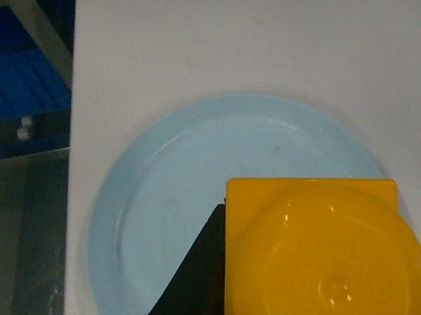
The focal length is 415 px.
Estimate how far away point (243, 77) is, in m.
0.318
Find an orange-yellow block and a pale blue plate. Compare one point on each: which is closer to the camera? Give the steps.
Orange-yellow block: at (322, 274), depth ≈ 6.2 cm
Pale blue plate: at (186, 182), depth ≈ 26.9 cm
Depths: 6.2 < 26.9
Answer: orange-yellow block
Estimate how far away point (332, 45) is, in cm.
33.2
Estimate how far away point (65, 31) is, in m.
0.579
